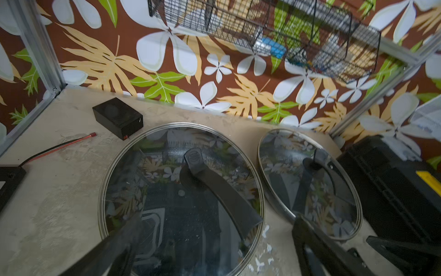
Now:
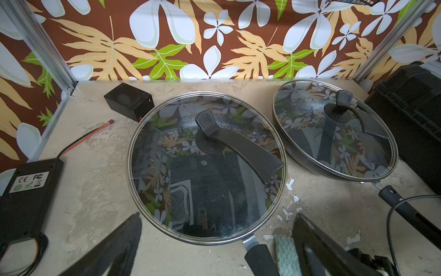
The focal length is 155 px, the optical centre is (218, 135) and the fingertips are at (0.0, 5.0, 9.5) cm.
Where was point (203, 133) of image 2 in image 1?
[189, 170]
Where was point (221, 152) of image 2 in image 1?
[203, 192]
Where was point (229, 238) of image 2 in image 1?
out of view
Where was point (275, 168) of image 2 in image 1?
[253, 223]
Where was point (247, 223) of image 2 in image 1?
[218, 275]
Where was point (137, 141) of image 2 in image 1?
[118, 163]
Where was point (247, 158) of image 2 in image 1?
[228, 208]
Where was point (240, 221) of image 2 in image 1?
[212, 272]
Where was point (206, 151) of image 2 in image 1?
[188, 187]
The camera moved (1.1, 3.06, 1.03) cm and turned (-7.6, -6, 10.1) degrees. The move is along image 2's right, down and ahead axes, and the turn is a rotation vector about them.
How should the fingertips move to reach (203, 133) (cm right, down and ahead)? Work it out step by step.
In image 1: (189, 170)
Lens distortion: small, but non-square pixels can throw off triangulation
Depth ~ 27.7 cm
Right of the camera = (x - centre x) * depth / focal length = (203 - 218) * 27.7 / 155 = -2.7 cm
Down from the camera = (y - centre y) * depth / focal length = (133 - 135) * 27.7 / 155 = -0.4 cm
Offset = (right, down, depth) - fingertips = (-2.7, -0.4, 27.7) - (0.0, 5.0, 9.5) = (-2.7, -5.4, 18.2) cm
If I closed now, would that point be between the fingertips? no
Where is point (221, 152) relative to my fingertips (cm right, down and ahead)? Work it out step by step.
In image 1: (203, 192)
Lens distortion: small, but non-square pixels can throw off triangulation
Depth ~ 27.9 cm
Right of the camera ~ 0.5 cm
Down from the camera ~ 2.7 cm
Offset = (right, down, depth) - fingertips = (0.5, 2.7, 27.9) - (0.0, 5.0, 9.5) = (0.5, -2.3, 18.4) cm
If I closed now, would that point be between the fingertips? no
